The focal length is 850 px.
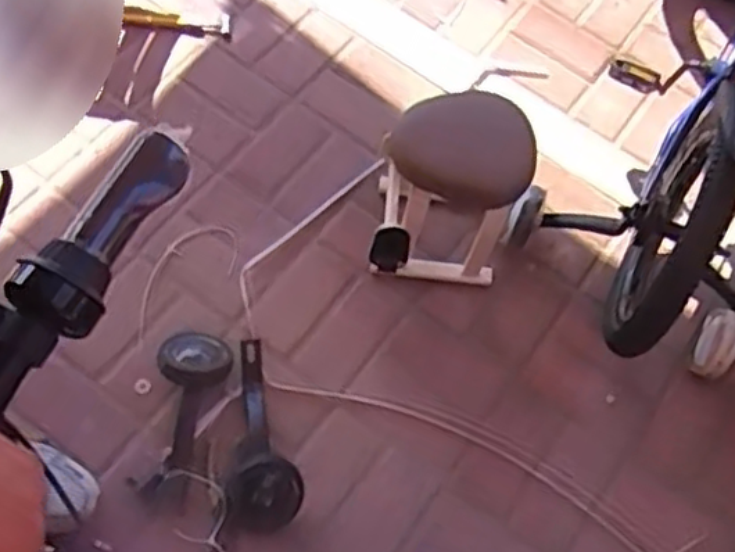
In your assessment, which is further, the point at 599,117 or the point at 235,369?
the point at 599,117

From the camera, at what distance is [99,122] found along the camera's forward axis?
1.492m

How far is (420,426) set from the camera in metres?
1.316

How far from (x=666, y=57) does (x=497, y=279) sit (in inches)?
23.50

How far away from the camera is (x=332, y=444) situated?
1318 mm

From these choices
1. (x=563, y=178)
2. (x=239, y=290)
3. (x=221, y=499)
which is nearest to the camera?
(x=221, y=499)

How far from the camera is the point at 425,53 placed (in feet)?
5.448

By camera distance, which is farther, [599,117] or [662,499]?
[599,117]

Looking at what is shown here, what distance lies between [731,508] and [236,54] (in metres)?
1.135

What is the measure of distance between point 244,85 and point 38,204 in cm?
42.6

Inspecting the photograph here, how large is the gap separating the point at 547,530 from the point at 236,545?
452 mm

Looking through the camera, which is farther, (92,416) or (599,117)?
(599,117)

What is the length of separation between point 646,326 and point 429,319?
351 mm

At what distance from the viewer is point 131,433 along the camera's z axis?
4.173ft

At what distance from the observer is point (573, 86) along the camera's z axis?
1.632 meters

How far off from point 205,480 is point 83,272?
2.674 ft

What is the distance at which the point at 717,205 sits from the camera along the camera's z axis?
1124 mm

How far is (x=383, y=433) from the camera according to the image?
4.324 feet

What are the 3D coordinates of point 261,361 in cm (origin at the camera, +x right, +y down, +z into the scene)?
(-16.3, 13.1, 131.2)

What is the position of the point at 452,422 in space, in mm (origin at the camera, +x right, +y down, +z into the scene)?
(130, 224, 1310)

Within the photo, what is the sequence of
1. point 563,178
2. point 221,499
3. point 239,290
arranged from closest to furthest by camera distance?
point 221,499 < point 239,290 < point 563,178

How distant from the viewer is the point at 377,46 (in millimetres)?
1696

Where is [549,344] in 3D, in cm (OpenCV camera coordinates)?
(29.3, 11.0, 137.5)
